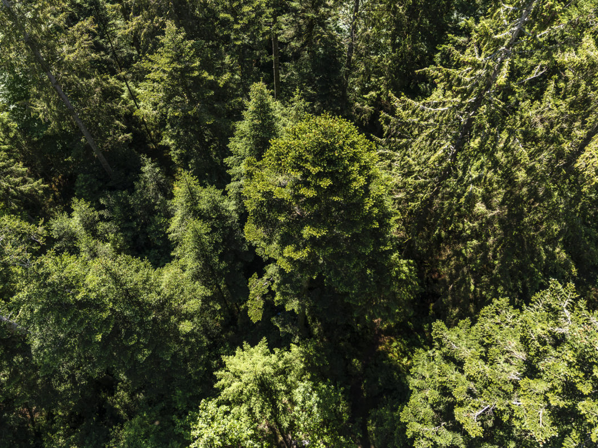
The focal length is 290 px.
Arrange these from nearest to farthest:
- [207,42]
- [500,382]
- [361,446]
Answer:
[500,382] → [361,446] → [207,42]

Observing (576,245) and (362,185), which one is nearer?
(362,185)

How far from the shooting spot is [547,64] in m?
12.1

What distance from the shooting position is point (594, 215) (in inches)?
709

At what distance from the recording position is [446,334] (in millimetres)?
13886

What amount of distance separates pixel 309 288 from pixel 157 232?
40.8ft

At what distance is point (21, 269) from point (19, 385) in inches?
298

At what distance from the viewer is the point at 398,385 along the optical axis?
18494 millimetres

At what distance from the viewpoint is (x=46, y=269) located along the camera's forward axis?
452 inches

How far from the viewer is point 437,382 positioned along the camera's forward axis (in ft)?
43.0

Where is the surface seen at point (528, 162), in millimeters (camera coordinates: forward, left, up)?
(12942, -9706, 2637)

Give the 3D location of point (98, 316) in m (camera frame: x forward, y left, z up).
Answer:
(12.33, 8.79, -4.05)

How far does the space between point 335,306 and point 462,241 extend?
836 cm

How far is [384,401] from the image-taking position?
1810 centimetres

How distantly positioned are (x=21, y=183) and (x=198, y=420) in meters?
21.3

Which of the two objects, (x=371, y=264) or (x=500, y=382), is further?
(x=371, y=264)

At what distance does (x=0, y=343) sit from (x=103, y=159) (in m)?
15.2

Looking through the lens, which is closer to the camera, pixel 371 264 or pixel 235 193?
pixel 371 264

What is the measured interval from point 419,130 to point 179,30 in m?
17.5

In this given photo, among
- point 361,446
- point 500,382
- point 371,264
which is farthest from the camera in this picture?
point 361,446

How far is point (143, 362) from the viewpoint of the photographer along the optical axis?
46.2ft

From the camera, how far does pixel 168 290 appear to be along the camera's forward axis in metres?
14.7

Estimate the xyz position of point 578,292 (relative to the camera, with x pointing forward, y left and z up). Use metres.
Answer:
(16.41, -14.89, -3.66)
